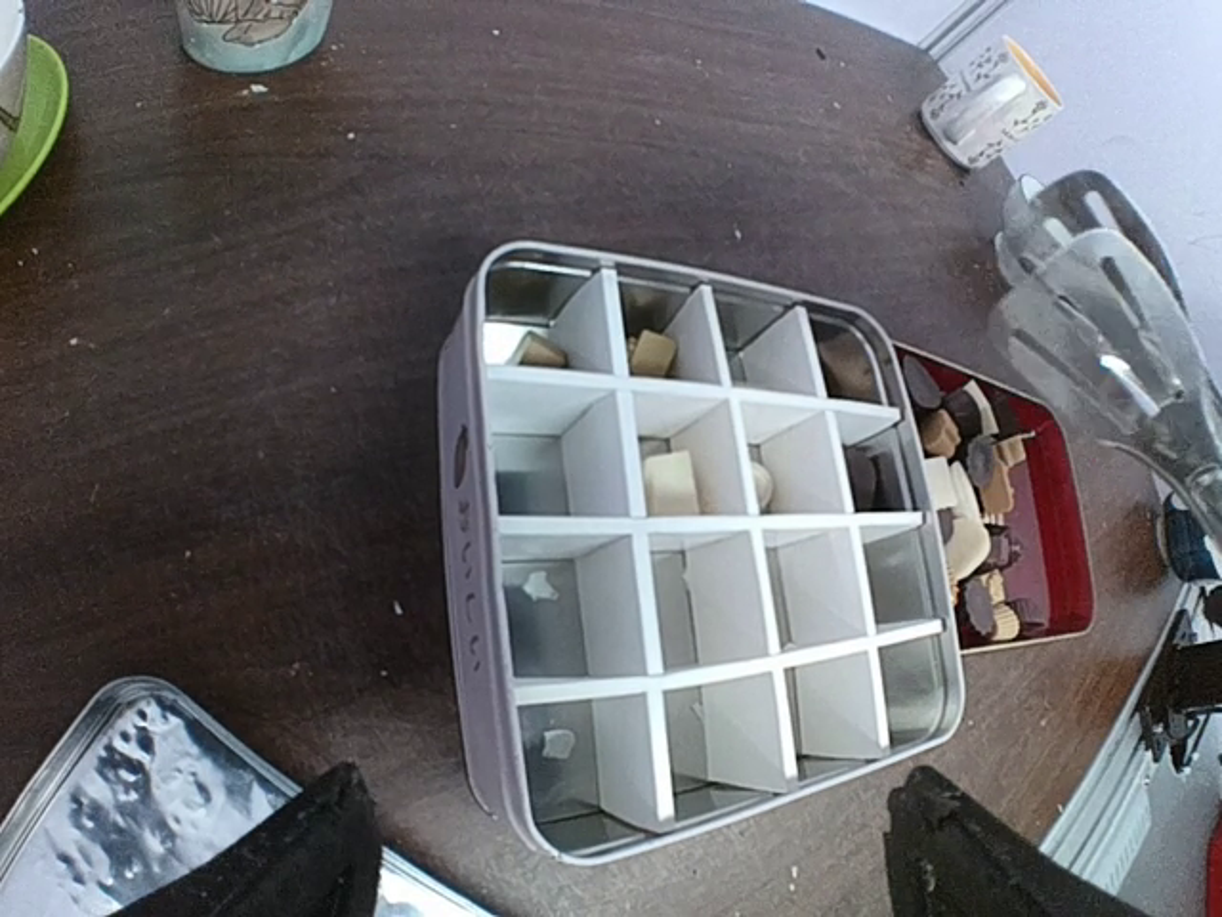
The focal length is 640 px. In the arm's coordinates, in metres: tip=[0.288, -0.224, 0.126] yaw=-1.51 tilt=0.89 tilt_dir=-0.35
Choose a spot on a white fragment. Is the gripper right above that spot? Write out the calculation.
White fragment: at (558, 740)
Spot straight below the gripper: (519, 773)
Gap right in the image ~ 0.027 m
Gap up in the image ~ 0.006 m
Image right, in the arm's axes = (cos(yaw), sin(yaw)) = (cos(-1.51), sin(-1.51)) = (0.061, -0.998)
Image up, in the arm's axes = (-sin(yaw), cos(yaw)) = (0.998, 0.061)
Move = gap right * image right + gap up * image up = 0.027 * (0.061, -0.998) + 0.006 * (0.998, 0.061) = (0.008, -0.027) m
Goal = tip + move = (0.288, -0.224) + (0.008, -0.027) = (0.296, -0.251) m
Distance to move = sqrt(0.008**2 + (-0.027)**2) = 0.028 m
Lined up (within 0.02 m)? 0.028 >= 0.02, so no
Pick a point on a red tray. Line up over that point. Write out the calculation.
Red tray: at (1051, 574)
Spot straight below the gripper: (519, 773)
Gap right in the image ~ 0.378 m
Gap up in the image ~ 0.089 m
Image right, in the arm's axes = (cos(yaw), sin(yaw)) = (cos(-1.51), sin(-1.51)) = (0.061, -0.998)
Image up, in the arm's axes = (-sin(yaw), cos(yaw)) = (0.998, 0.061)
Move = gap right * image right + gap up * image up = 0.378 * (0.061, -0.998) + 0.089 * (0.998, 0.061) = (0.112, -0.372) m
Goal = tip + move = (0.288, -0.224) + (0.112, -0.372) = (0.400, -0.596) m
Distance to move = sqrt(0.112**2 + (-0.372)**2) = 0.388 m
Lined up before the move (within 0.02 m)? 0.388 >= 0.02, so no
